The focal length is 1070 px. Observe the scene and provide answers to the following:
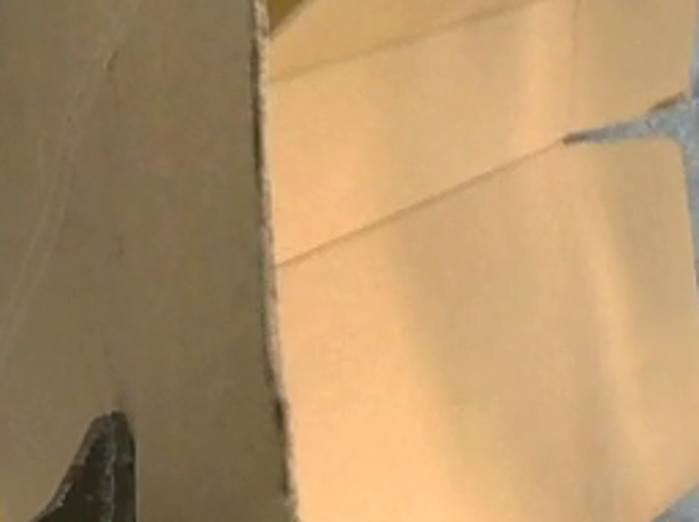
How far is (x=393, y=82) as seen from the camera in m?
0.38

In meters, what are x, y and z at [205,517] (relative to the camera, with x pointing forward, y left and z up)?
(0.101, 0.014, -0.025)

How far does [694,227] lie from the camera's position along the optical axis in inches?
22.06

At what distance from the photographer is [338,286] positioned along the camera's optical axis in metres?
0.36

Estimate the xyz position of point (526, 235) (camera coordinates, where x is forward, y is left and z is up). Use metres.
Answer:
(0.442, -0.068, 0.010)

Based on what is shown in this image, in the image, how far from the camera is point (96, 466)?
11.8cm

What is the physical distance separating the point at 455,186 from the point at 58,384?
10.32 inches

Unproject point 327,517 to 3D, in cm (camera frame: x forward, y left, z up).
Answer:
(35.9, 0.8, -8.6)

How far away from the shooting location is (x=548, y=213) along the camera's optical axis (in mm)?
453

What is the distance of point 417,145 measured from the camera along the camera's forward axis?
1.272 ft

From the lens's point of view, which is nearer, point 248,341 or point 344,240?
point 248,341

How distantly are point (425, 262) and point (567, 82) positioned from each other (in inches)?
4.28

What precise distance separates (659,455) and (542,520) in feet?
0.32

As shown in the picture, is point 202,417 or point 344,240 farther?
point 344,240

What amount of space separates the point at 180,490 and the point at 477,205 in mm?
318

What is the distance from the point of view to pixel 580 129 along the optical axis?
46.5 cm

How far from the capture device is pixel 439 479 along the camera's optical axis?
0.41m

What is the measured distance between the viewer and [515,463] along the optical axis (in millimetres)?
443

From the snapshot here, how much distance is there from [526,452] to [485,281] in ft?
0.25

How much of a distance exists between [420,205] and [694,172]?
22.2 cm
